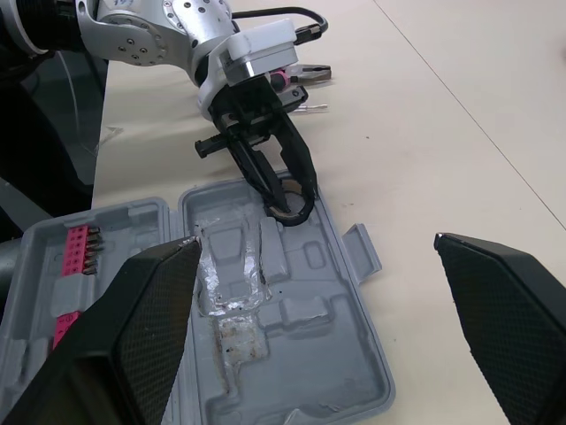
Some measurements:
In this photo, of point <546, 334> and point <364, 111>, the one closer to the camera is point <546, 334>.
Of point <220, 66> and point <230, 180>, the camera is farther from point <230, 180>.
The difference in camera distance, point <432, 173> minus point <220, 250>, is 2 inches.
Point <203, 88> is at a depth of 11 inches.
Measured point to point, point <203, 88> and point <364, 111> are 8 inches apart.
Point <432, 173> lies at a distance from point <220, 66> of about 9 inches.
